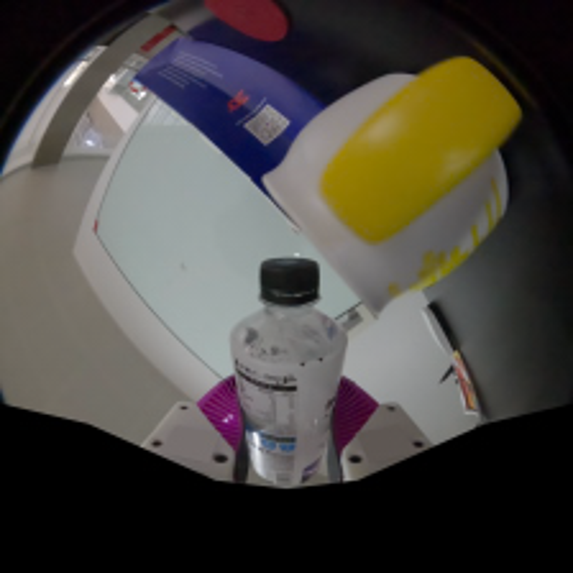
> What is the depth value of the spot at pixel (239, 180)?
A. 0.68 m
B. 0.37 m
A. 0.68 m
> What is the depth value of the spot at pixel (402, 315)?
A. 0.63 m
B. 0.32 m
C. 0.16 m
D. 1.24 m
D. 1.24 m
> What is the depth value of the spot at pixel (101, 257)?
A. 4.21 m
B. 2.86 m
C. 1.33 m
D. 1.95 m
C. 1.33 m
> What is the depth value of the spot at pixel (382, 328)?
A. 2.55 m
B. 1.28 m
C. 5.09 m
B. 1.28 m
